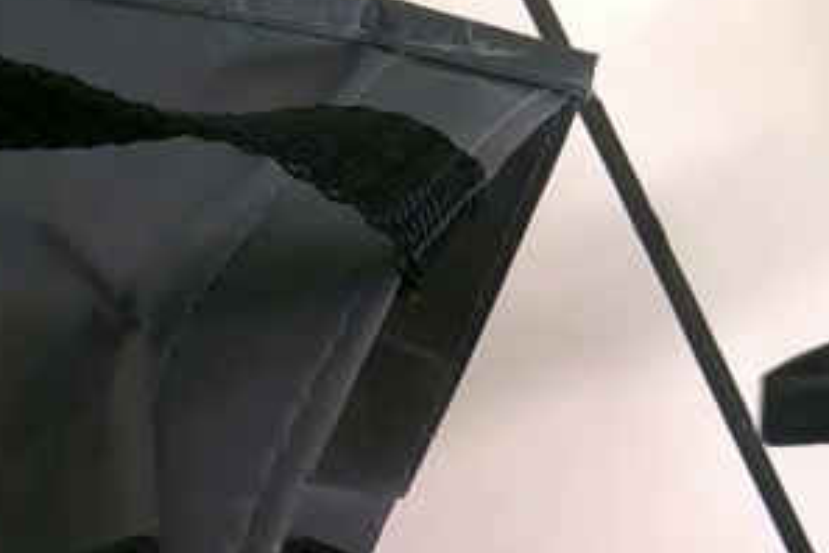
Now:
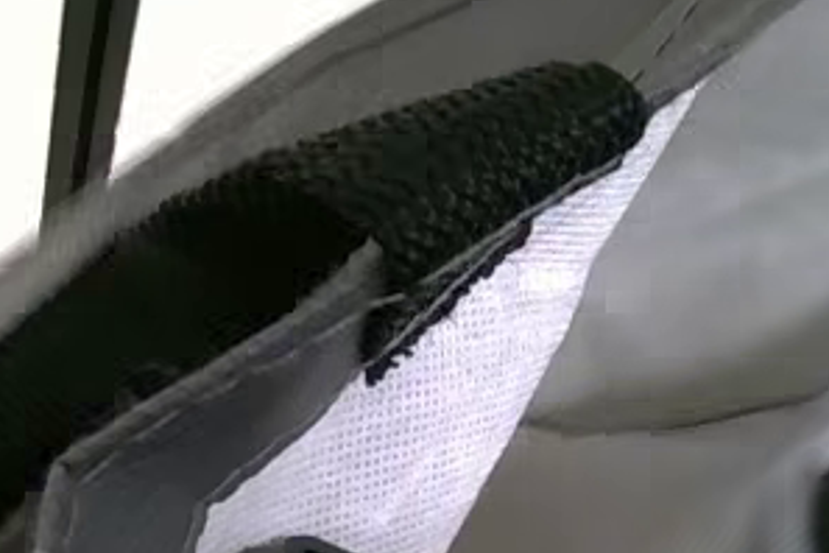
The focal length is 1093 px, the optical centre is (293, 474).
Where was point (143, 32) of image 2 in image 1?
out of view
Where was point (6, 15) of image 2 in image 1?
out of view
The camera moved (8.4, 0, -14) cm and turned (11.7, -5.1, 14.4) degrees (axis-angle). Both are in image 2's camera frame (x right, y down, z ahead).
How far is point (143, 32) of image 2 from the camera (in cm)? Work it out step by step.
In image 1: out of view, so can't triangulate
Depth by eye: about 53.8 cm
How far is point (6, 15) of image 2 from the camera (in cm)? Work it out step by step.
In image 1: out of view, so can't triangulate
Depth by eye: about 47.8 cm
